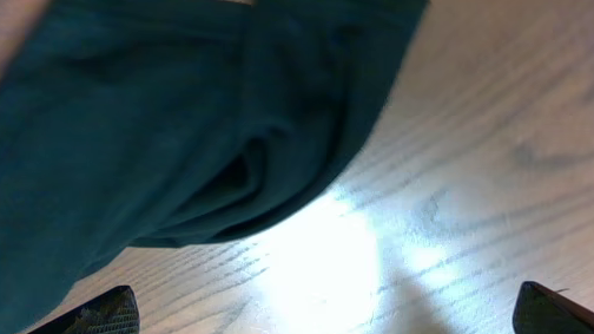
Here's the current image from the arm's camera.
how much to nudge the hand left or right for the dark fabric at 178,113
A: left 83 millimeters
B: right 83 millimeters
A
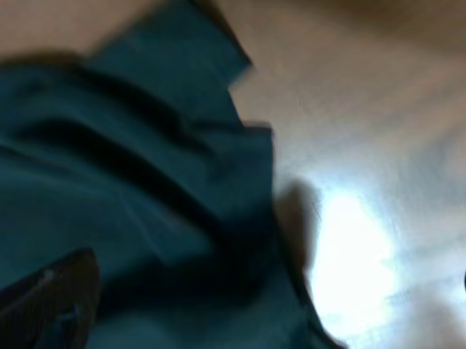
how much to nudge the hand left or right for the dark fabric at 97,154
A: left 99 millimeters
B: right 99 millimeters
A
